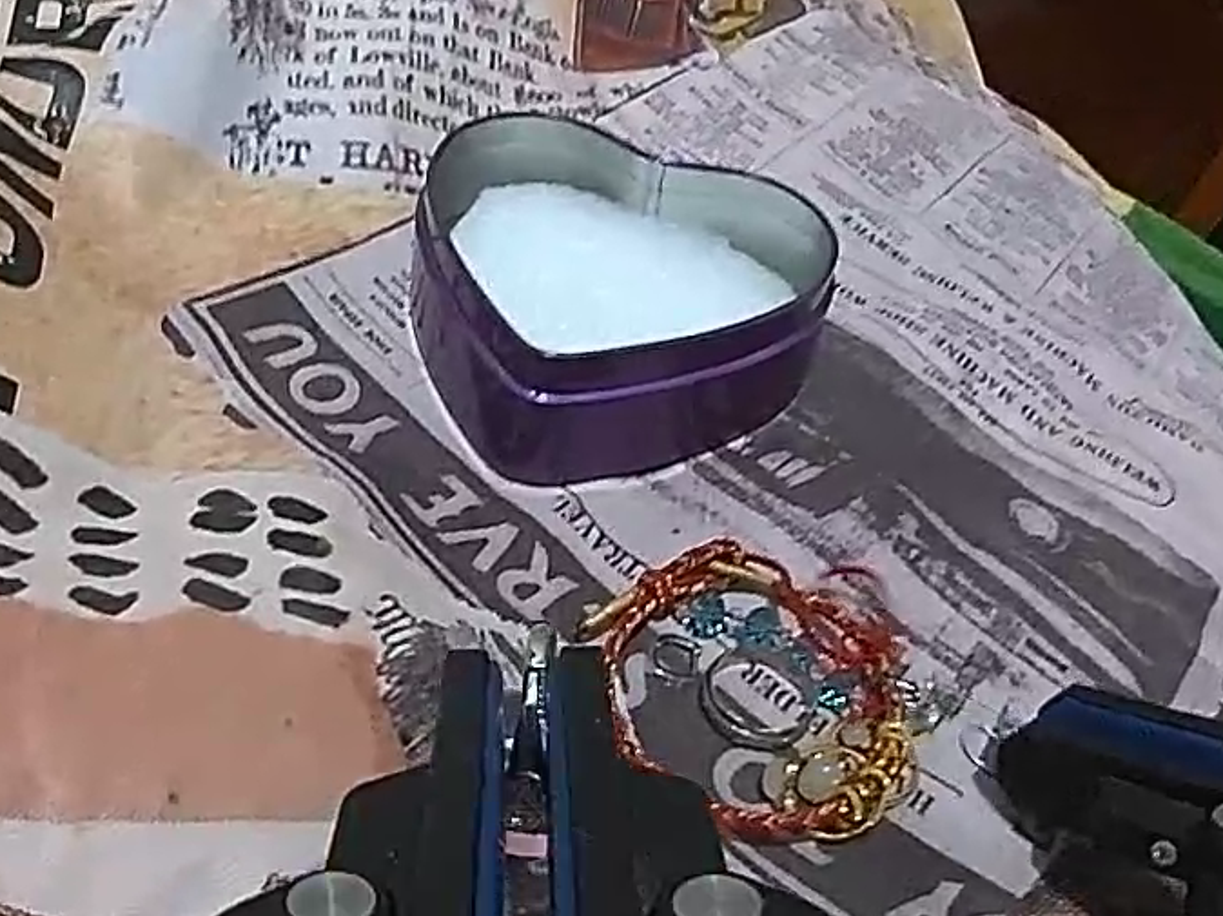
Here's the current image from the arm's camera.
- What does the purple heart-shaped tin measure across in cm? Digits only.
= 9.3
